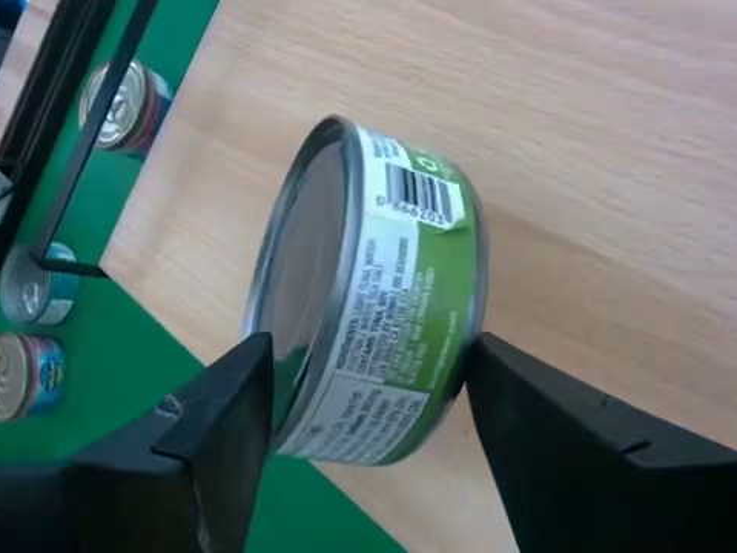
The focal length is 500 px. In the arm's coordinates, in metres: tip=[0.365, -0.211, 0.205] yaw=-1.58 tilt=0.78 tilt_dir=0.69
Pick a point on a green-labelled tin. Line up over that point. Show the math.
Green-labelled tin: at (373, 307)
Where the gripper would land: (381, 358)
Gap right in the picture: about 0.007 m
Gap up in the picture: about 0.008 m
Picture right, in the arm's axes = (cos(yaw), sin(yaw)) = (cos(-1.58), sin(-1.58)) = (-0.009, -1.000)
Picture up, in the arm's axes = (-sin(yaw), cos(yaw)) = (1.000, -0.009)
Move = gap right * picture right + gap up * picture up = 0.007 * (-0.009, -1.000) + 0.008 * (1.000, -0.009) = (0.008, -0.007) m
Goal = tip + move = (0.365, -0.211) + (0.008, -0.007) = (0.373, -0.218) m
Length of the move = sqrt(0.008^2 + (-0.007)^2) = 0.011 m
Already lined up (within 0.02 m)? 0.011 < 0.02, so yes
